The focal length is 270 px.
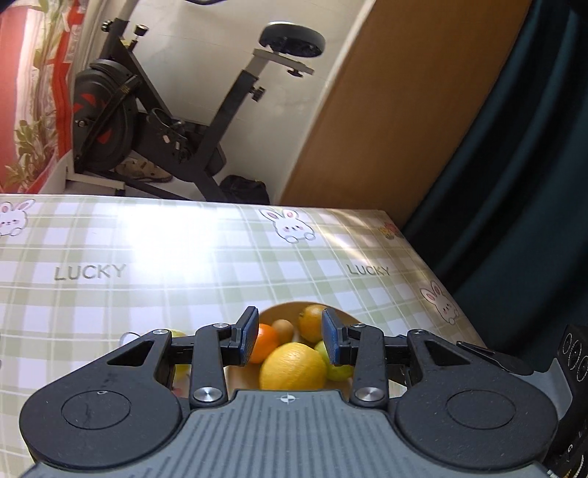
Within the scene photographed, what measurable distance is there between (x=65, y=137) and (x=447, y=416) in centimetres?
119.0

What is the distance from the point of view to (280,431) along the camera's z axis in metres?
0.049

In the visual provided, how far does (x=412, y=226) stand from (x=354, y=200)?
0.539ft

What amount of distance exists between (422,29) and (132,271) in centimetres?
64.4

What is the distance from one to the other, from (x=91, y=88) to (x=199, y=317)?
3.491 ft

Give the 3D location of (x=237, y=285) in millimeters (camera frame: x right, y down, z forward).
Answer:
(-61, 44, 324)

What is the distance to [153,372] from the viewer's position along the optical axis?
0.066 m

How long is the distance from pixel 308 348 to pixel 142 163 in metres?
1.179

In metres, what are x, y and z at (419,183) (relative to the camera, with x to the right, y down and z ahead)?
(0.308, -0.155, 0.587)

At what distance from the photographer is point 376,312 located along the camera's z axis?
374mm

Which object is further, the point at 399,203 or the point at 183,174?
the point at 183,174

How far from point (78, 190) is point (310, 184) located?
1.015 m

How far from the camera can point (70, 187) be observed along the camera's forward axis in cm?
88.7

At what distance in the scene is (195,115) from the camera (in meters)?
1.108

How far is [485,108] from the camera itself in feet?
1.417

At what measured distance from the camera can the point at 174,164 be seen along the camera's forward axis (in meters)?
0.956

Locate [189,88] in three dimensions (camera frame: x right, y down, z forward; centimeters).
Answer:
(-44.7, -71.8, 102.9)

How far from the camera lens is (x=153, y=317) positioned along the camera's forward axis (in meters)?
0.252

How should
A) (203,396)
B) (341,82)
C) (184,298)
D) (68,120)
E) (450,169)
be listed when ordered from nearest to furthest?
(203,396), (184,298), (341,82), (450,169), (68,120)

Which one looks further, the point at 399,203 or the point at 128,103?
the point at 128,103

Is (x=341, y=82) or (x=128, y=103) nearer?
(x=341, y=82)

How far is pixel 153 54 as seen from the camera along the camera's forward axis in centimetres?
89.6

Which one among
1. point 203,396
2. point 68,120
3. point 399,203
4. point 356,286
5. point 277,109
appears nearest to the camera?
point 203,396
